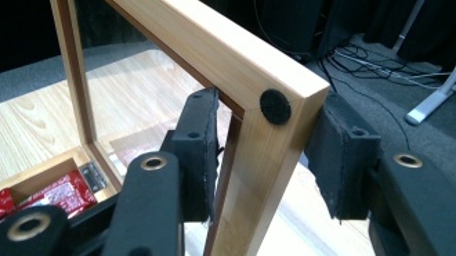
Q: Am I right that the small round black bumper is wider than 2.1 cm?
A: nope
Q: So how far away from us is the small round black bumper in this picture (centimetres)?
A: 8.2 cm
